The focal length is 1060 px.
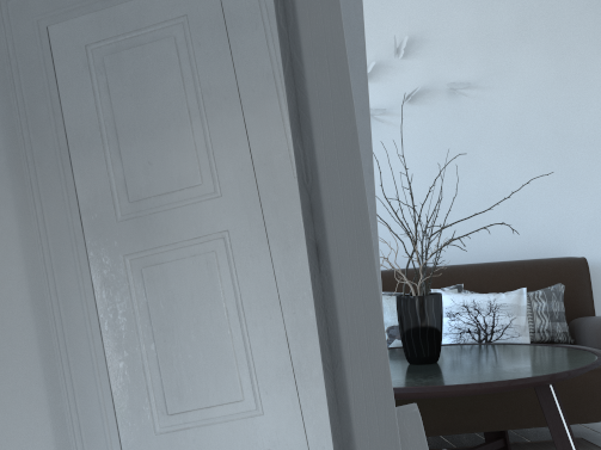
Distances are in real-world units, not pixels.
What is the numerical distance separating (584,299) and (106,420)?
16.2 feet

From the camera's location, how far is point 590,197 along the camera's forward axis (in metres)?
5.54

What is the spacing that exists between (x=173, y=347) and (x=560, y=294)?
473 centimetres

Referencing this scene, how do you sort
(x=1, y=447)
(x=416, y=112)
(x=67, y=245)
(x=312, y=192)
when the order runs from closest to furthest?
(x=1, y=447), (x=67, y=245), (x=312, y=192), (x=416, y=112)

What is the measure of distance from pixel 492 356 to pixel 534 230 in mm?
1456

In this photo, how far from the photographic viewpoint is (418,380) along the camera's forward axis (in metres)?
3.66

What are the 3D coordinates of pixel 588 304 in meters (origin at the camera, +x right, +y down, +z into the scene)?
(1.42, 0.40, 5.25)

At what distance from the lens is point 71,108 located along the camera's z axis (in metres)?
0.57

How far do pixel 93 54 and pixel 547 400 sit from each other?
3444mm

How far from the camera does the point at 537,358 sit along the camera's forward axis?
404 cm

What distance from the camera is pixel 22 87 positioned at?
551mm

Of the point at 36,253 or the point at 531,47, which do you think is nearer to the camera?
the point at 36,253

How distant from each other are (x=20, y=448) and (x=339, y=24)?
0.34m

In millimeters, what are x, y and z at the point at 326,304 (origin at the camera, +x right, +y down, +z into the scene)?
(16, 50, 664)

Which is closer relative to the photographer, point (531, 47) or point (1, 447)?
point (1, 447)

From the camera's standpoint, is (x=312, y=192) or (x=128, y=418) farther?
(x=312, y=192)

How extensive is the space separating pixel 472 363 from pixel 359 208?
3.44 meters

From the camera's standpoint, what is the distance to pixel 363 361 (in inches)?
26.2

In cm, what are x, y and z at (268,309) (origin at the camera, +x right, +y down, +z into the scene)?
(-2, 5, 63)

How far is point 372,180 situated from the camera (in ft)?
4.24

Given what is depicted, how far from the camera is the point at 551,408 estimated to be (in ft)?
12.4

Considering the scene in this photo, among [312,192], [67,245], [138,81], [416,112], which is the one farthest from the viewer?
[416,112]

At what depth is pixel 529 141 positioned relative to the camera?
18.1 ft
